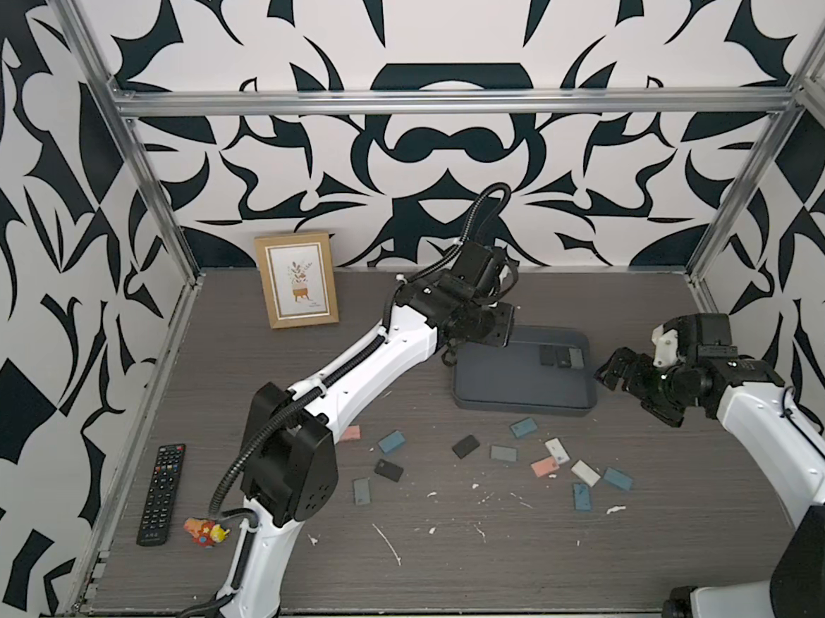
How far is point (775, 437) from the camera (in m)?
0.526
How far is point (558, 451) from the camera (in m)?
0.948
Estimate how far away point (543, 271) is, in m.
1.260
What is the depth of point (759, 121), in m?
0.987
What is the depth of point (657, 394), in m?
0.756
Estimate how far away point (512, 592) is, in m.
0.809
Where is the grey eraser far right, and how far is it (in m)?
(611, 476), 0.918 m
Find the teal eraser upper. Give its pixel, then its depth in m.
(521, 427), 0.976 m
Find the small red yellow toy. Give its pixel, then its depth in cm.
(205, 533), 82.6 cm
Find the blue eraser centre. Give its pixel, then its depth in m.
(583, 497), 0.894 m
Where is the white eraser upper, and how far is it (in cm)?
(556, 449), 94.9 cm
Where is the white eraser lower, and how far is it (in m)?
(586, 473), 0.922 m
